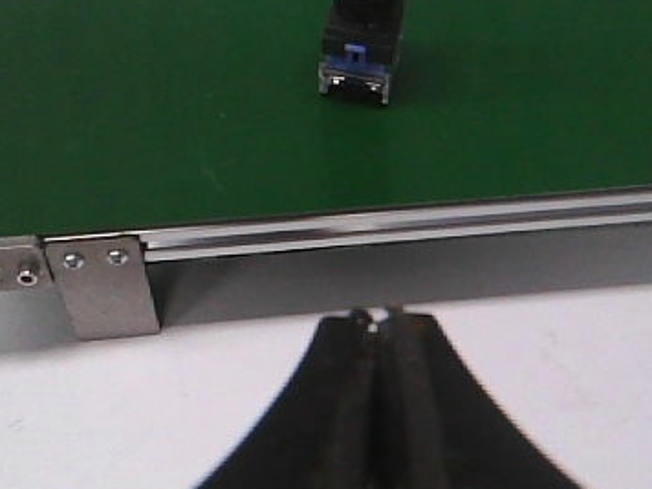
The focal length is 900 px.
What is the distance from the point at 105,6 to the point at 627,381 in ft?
0.923

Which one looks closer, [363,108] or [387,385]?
[387,385]

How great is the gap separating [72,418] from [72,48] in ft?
0.507

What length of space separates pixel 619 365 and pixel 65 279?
22.8cm

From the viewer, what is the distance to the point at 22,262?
1.099 feet

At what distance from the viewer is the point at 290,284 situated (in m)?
0.406

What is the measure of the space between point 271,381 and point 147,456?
0.056 metres

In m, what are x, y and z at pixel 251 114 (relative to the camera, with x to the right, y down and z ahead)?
(-0.030, -0.053, 0.370)

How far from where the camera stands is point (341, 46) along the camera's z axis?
0.347m

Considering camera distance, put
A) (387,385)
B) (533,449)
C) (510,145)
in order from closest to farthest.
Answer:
(533,449) → (387,385) → (510,145)

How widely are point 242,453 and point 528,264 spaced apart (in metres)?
0.346

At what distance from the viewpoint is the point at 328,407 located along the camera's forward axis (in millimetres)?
89

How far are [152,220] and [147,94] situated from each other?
6.7 centimetres

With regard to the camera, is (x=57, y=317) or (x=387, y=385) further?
(x=57, y=317)

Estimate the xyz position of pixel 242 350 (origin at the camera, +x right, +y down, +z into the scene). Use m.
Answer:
(-0.035, 0.044, 0.387)

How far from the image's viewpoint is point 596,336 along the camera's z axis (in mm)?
391

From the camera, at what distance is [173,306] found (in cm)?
39.8

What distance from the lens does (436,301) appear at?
402 millimetres

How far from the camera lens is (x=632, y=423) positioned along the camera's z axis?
1.207 feet

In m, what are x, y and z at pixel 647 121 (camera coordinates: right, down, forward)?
(0.134, -0.051, 0.369)

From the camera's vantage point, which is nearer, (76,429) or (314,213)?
(314,213)

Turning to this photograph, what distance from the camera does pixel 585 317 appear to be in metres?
0.397

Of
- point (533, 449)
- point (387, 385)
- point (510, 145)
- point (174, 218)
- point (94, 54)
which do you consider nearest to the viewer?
point (533, 449)
